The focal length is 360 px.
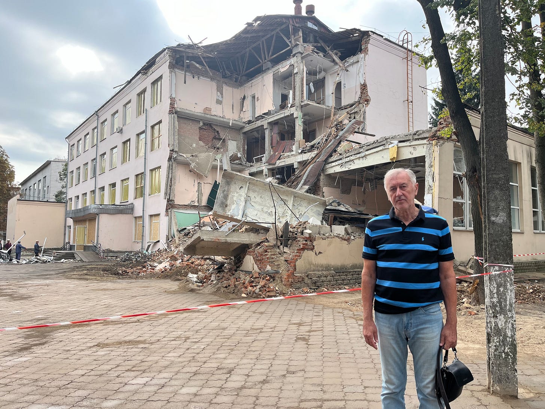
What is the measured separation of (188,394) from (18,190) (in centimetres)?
5364

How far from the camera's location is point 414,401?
3.27 m

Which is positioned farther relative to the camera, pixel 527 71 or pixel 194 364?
pixel 527 71

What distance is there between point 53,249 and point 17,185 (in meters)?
18.6

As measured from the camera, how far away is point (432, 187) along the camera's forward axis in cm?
1102

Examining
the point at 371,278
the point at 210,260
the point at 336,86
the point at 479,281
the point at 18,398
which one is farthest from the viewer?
the point at 336,86

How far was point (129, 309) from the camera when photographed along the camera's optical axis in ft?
26.8

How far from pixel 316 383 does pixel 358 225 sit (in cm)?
903

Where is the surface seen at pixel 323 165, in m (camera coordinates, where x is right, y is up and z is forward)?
(2.31, 1.74, 16.34)

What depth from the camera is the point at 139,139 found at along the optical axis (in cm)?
2680

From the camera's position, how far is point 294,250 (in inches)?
400

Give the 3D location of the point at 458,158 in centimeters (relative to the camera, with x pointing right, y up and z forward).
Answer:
(605, 148, 1184)

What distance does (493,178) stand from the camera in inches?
139

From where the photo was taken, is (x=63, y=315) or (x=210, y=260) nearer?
(x=63, y=315)

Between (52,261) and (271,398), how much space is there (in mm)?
26333

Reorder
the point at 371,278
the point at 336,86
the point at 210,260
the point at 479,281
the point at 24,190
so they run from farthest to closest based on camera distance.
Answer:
the point at 24,190, the point at 336,86, the point at 210,260, the point at 479,281, the point at 371,278

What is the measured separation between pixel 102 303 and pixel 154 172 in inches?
657

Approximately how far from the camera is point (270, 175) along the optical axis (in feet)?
75.7

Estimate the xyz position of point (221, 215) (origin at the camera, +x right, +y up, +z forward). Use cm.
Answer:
(-156, -35, 1105)

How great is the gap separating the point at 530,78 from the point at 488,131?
6.48 meters

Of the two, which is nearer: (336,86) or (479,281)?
(479,281)

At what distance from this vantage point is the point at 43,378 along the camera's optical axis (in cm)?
395

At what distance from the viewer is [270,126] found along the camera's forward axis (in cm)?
2475
